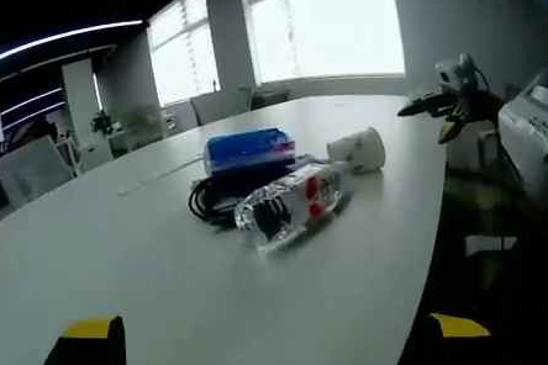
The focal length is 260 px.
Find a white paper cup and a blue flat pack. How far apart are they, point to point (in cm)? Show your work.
White paper cup: at (358, 149), depth ~ 40.3 cm
Blue flat pack: at (248, 149), depth ~ 40.0 cm
Offset across the image ~ 17.4 cm
Depth offset = 40.3 - 40.0 = 0.3 cm
Distance = sqrt(offset across the image**2 + depth offset**2) = sqrt(17.4**2 + 0.3**2) = 17.4 cm
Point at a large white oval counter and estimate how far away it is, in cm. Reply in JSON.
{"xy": [137, 255], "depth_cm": 29.4}
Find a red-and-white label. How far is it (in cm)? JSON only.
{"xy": [291, 204], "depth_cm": 27.8}
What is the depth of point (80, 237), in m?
0.360
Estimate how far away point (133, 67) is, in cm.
404.6
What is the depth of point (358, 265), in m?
0.232
